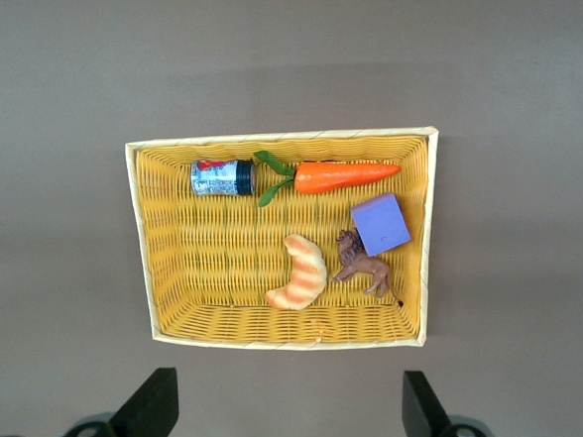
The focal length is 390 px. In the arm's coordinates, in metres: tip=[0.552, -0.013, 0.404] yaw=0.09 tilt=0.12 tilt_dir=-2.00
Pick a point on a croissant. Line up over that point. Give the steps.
Croissant: at (307, 282)
Going straight down, the gripper lands at: (325, 220)
Gap right in the picture ~ -0.023 m
Gap up in the picture ~ -0.081 m
Picture right, in the arm's axes = (cos(yaw), sin(yaw)) = (cos(0.09), sin(0.09)) = (0.996, 0.090)
Picture up, in the arm's axes = (-sin(yaw), cos(yaw)) = (-0.090, 0.996)
Move = gap right * picture right + gap up * picture up = -0.023 * (0.996, 0.090) + (-0.081) * (-0.090, 0.996) = (-0.016, -0.083) m
Target = tip + move = (0.552, -0.013) + (-0.016, -0.083) = (0.536, -0.096) m
Distance to move = sqrt((-0.016)**2 + (-0.083)**2) = 0.085 m
Lined up before the move (within 0.02 m)? 0.085 >= 0.02, so no
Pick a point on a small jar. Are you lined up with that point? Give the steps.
Small jar: at (212, 177)
Going straight down, the gripper lands at: (325, 220)
Gap right in the picture ~ -0.144 m
Gap up in the picture ~ 0.066 m
Picture right, in the arm's axes = (cos(yaw), sin(yaw)) = (cos(0.09), sin(0.09)) = (0.996, 0.090)
Picture up, in the arm's axes = (-sin(yaw), cos(yaw)) = (-0.090, 0.996)
Move = gap right * picture right + gap up * picture up = -0.144 * (0.996, 0.090) + 0.066 * (-0.090, 0.996) = (-0.149, 0.053) m
Target = tip + move = (0.552, -0.013) + (-0.149, 0.053) = (0.403, 0.040) m
Distance to move = sqrt((-0.149)**2 + 0.053**2) = 0.158 m
Lined up (within 0.02 m)? 0.158 >= 0.02, so no
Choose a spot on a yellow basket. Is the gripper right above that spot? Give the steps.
Yellow basket: at (212, 250)
Going straight down, the gripper lands at: (325, 220)
Gap right in the picture ~ -0.169 m
Gap up in the picture ~ -0.043 m
Picture right, in the arm's axes = (cos(yaw), sin(yaw)) = (cos(0.09), sin(0.09)) = (0.996, 0.090)
Picture up, in the arm's axes = (-sin(yaw), cos(yaw)) = (-0.090, 0.996)
Move = gap right * picture right + gap up * picture up = -0.169 * (0.996, 0.090) + (-0.043) * (-0.090, 0.996) = (-0.164, -0.058) m
Target = tip + move = (0.552, -0.013) + (-0.164, -0.058) = (0.388, -0.071) m
Distance to move = sqrt((-0.164)**2 + (-0.058)**2) = 0.174 m
Lined up (within 0.02 m)? 0.174 >= 0.02, so no
